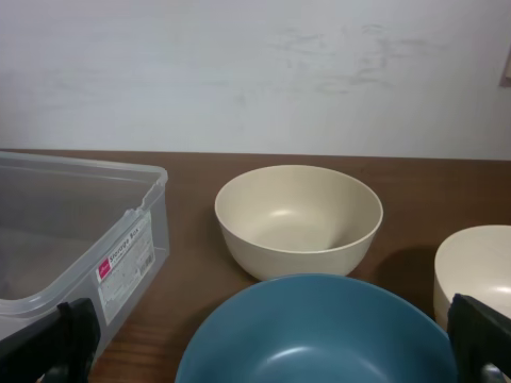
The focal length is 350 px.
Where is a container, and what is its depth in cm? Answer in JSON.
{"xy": [73, 211], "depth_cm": 37.9}
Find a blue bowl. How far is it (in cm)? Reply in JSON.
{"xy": [311, 328], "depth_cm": 26.4}
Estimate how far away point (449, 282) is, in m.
0.297
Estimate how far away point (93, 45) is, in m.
0.565
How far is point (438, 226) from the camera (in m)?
0.435
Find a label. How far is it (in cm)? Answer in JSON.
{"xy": [121, 270], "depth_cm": 27.0}
